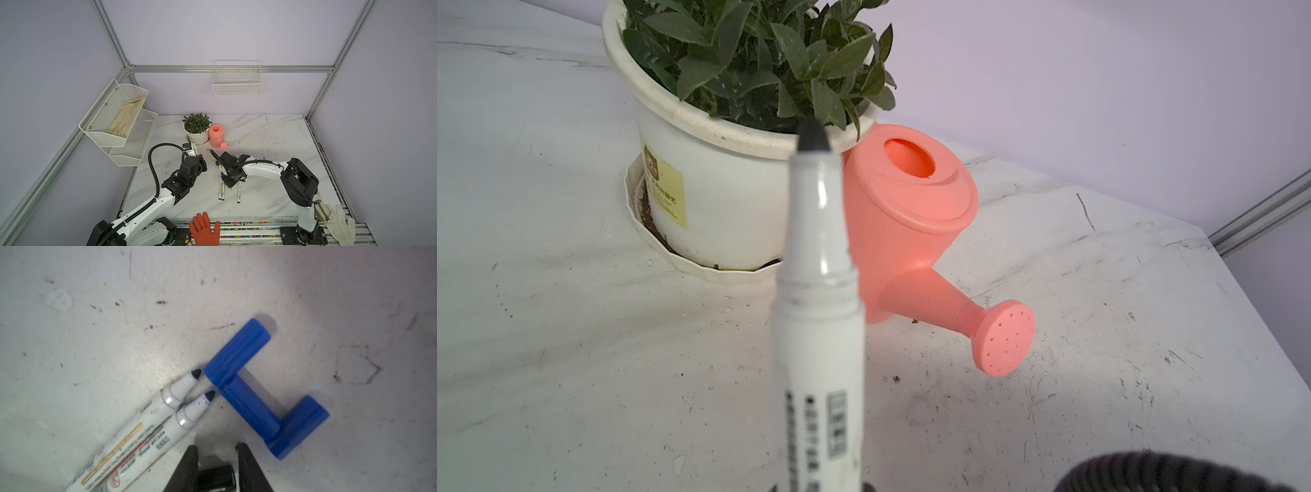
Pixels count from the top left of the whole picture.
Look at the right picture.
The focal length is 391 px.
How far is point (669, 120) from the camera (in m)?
0.193
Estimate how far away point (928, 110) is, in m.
0.511
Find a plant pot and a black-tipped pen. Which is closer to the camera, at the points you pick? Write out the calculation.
Plant pot: at (713, 195), depth ≈ 24.2 cm
Black-tipped pen: at (819, 354), depth ≈ 5.1 cm
Compare the depths: 5.1 < 24.2
Closer to the camera: black-tipped pen
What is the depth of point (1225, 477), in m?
0.066
